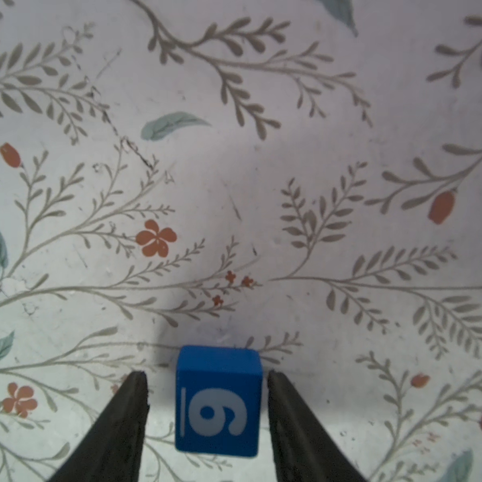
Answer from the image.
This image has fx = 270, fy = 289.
Does a 3 inches opening suffice to grasp the blue cube near (219, 377) across its width? Write 1 for yes and 0 for no.
1
